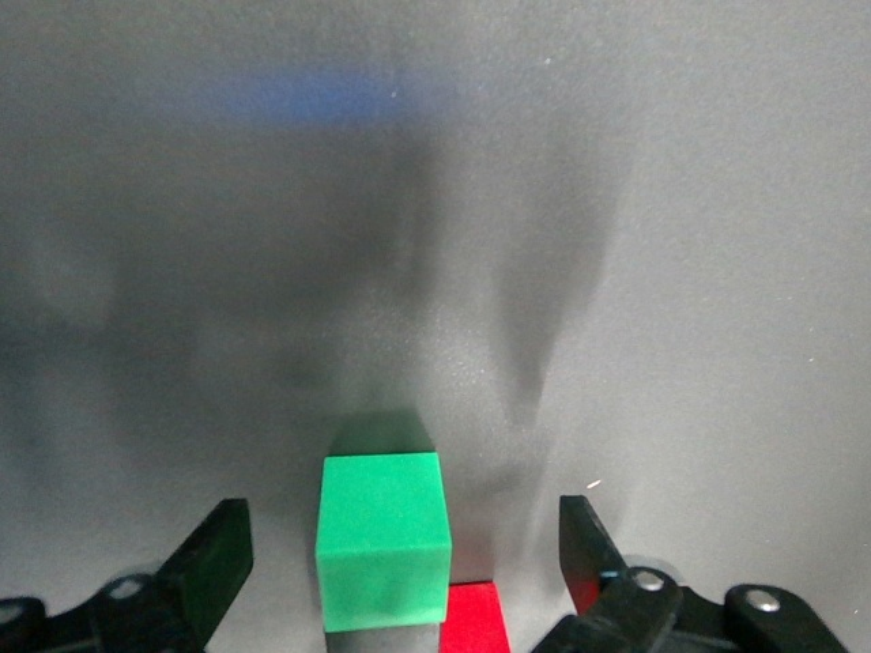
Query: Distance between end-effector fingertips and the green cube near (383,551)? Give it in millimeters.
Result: About 36 mm
